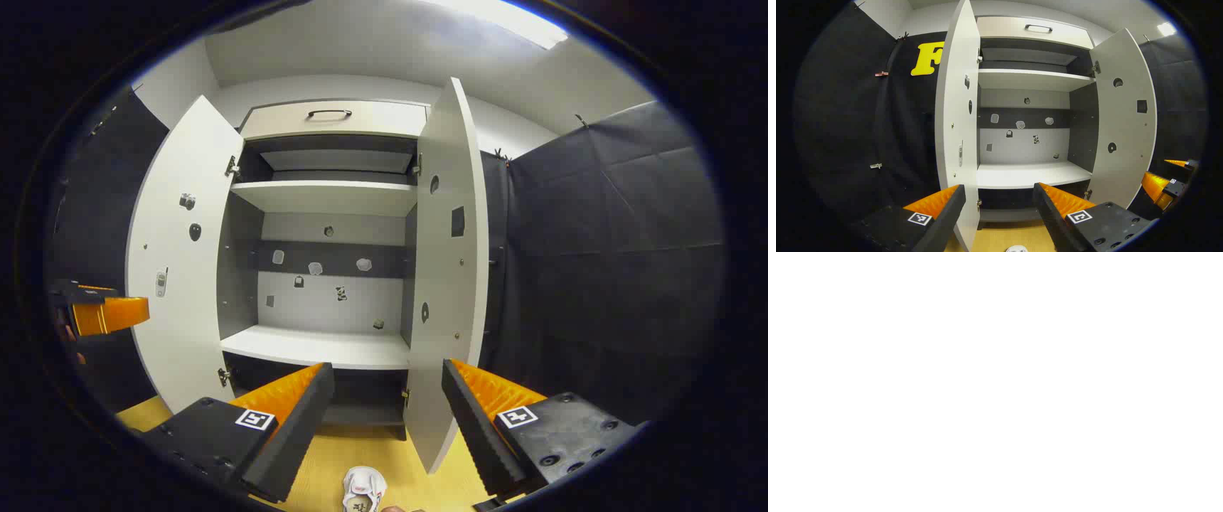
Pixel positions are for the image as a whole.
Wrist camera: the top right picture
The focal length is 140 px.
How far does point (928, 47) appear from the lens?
809 mm

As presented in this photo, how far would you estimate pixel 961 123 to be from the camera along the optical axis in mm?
264

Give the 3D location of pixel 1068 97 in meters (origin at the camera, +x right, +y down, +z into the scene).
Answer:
(0.389, -0.176, 0.693)

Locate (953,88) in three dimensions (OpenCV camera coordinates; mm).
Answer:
(-77, -71, 213)

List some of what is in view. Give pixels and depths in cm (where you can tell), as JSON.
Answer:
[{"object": "dark handle", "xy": [1039, 25], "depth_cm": 44.9}, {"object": "wooden floor", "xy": [992, 240]}, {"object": "shoe cabinet", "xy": [1029, 174], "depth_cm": 51.3}]

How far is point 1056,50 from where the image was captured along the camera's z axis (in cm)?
51.9

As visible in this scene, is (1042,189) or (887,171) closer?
(1042,189)

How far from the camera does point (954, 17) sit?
17.8 cm

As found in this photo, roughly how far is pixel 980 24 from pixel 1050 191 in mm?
668

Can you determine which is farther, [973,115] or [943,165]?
[973,115]

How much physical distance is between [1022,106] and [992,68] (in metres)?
0.282

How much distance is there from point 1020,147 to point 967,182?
415 millimetres

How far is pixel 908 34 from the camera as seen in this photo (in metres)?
0.800

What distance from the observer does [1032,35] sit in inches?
17.60

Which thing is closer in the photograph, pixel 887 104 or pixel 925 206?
pixel 925 206

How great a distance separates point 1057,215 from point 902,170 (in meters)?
1.002

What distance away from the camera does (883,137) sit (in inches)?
27.29

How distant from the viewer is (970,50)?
303 mm
